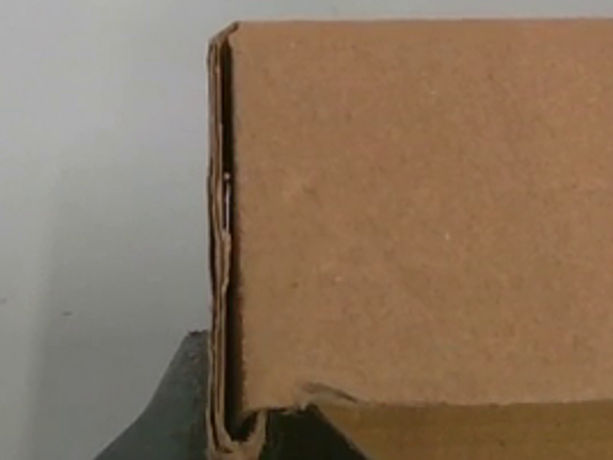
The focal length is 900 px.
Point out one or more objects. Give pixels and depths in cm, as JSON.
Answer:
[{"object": "raised panel", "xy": [586, 209], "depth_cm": 10.9}]

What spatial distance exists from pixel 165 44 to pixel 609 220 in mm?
171

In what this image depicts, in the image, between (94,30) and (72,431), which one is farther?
(94,30)

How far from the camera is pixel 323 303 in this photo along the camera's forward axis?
0.101 m

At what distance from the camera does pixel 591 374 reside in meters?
0.099

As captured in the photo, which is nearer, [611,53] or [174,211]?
[611,53]

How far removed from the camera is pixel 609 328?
0.335ft

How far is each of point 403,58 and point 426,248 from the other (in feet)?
0.088

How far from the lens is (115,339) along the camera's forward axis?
20.6 centimetres

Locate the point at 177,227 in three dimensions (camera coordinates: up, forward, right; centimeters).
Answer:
(-0.1, 22.2, -3.2)

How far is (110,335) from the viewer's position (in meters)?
0.207

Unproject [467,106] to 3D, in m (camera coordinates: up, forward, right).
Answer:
(0.015, 0.115, 0.020)

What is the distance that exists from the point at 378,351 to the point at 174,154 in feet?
0.477

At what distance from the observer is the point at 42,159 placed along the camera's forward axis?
23.2 centimetres

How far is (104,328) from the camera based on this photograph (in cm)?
20.8

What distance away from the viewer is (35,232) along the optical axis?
8.66 inches

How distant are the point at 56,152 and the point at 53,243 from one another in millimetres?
28

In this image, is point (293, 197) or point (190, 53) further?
point (190, 53)
